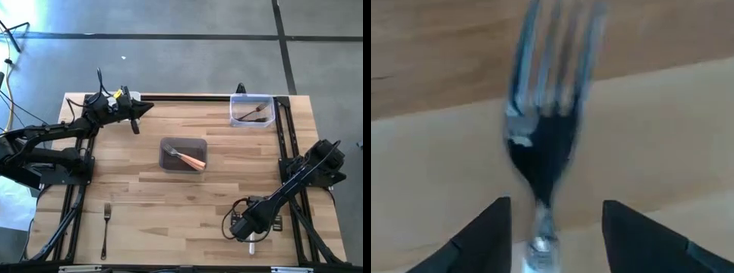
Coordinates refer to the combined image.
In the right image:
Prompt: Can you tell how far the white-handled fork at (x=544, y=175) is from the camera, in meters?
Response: 0.103

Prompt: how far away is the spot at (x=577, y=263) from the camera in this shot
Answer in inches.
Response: 4.9

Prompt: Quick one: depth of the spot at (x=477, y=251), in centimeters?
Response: 6.6

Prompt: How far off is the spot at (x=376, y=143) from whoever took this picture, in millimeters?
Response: 91

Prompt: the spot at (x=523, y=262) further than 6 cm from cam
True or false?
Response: true

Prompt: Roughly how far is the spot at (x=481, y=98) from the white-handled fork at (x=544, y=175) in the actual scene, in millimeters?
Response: 30

